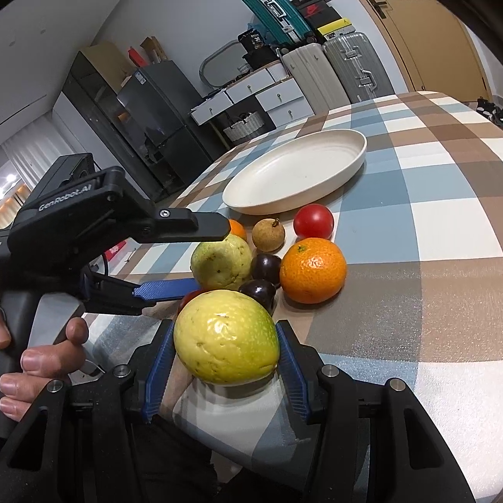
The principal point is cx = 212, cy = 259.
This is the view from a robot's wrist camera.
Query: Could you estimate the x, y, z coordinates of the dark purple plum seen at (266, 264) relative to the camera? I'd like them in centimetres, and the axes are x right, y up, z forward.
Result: (2.7, 0.2, 15.1)
